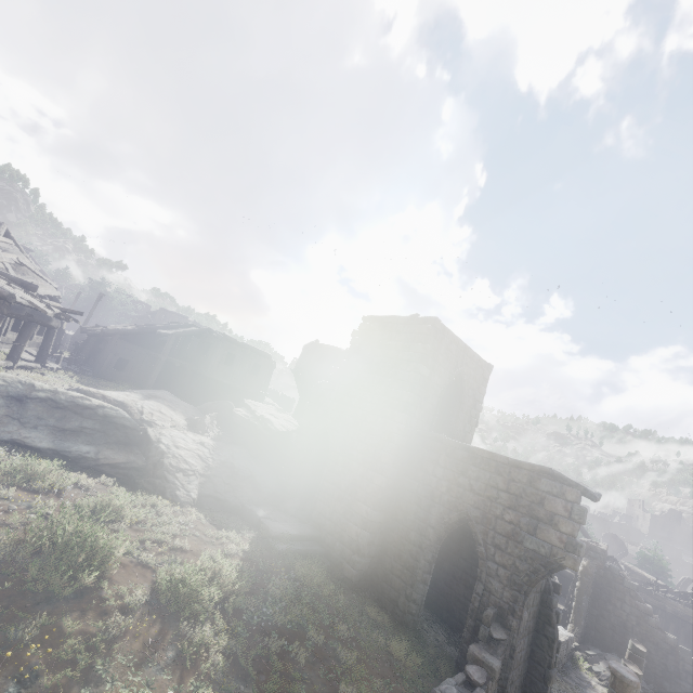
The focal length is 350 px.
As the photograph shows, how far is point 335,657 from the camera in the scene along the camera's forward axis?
27.1ft

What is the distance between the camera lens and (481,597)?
34.2 feet

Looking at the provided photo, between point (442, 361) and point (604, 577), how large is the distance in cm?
1788

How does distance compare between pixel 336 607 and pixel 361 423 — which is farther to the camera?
pixel 361 423

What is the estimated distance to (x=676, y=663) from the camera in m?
17.6

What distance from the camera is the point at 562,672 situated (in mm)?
15844

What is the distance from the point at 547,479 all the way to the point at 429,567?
501cm

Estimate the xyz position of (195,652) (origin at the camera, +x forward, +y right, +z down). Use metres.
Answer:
(6.55, -2.86, 5.78)

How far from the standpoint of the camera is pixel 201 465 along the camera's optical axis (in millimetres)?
14336

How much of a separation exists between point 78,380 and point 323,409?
42.7 ft

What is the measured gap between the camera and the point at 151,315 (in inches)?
2299

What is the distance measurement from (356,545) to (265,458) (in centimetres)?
718

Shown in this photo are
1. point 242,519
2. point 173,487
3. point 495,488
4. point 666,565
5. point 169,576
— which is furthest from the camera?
point 666,565

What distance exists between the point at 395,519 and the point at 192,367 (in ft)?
59.7

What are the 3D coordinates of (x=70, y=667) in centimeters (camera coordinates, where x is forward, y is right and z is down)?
(543, -432, 503)

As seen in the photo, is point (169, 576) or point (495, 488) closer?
point (169, 576)

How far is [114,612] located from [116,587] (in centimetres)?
53

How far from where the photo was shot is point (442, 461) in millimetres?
12930

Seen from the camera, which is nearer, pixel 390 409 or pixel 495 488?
pixel 495 488

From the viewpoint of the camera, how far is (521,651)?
10.8 metres

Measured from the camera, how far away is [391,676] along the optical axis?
869cm

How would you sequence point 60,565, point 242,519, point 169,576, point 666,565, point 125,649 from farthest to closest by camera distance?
point 666,565
point 242,519
point 169,576
point 60,565
point 125,649

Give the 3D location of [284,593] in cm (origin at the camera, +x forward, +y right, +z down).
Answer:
(931, -167, 665)
